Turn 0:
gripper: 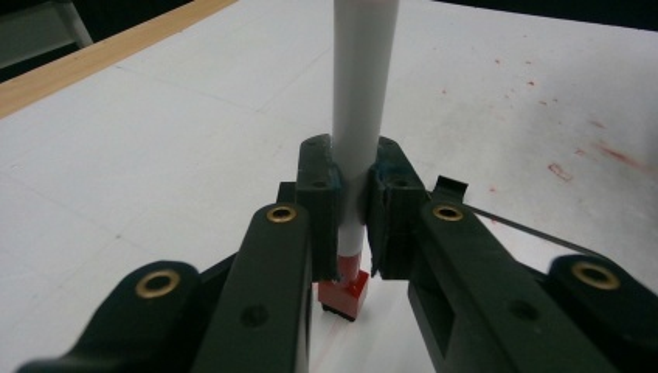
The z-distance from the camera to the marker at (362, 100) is 0.079 meters.
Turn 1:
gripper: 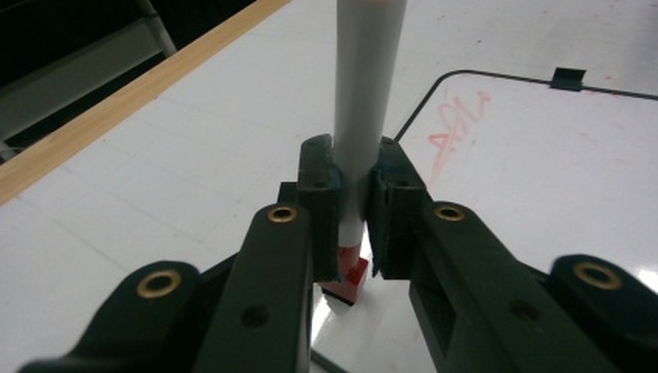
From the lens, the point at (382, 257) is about 0.084 meters away.
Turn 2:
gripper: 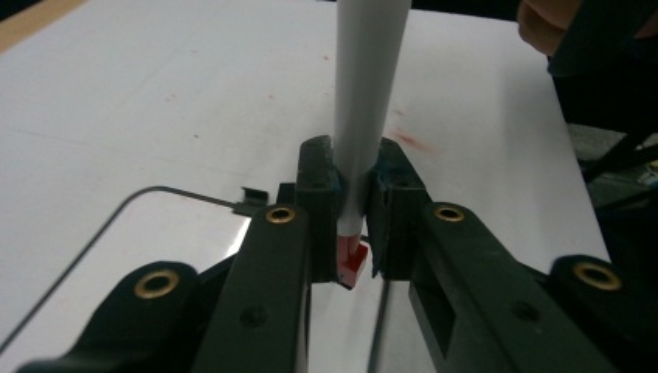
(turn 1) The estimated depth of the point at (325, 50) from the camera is 0.296 meters.
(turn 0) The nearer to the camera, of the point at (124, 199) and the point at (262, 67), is the point at (124, 199).
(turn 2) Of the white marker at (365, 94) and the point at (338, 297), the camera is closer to the white marker at (365, 94).
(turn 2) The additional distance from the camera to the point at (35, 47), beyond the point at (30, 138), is 0.080 meters.
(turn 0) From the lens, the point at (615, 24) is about 0.358 meters away.
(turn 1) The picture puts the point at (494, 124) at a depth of 0.191 meters.
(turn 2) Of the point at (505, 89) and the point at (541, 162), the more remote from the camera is the point at (505, 89).
